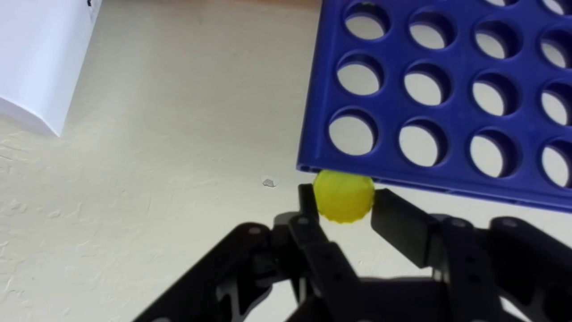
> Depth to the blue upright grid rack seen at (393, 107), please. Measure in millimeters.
Approximately 167 mm.
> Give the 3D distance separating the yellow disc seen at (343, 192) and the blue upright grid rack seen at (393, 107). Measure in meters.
Approximately 0.051 m.
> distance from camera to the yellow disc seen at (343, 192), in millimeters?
Approximately 157 mm.
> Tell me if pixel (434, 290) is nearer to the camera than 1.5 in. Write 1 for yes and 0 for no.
0
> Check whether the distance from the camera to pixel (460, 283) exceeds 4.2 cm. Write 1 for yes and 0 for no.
1
